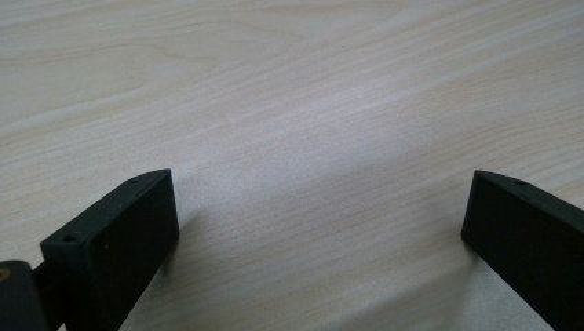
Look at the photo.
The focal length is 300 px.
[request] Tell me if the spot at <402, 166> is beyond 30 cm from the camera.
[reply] No
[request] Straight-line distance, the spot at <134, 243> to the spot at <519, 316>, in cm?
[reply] 13.9 cm
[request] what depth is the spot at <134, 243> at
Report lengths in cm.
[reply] 7.4 cm
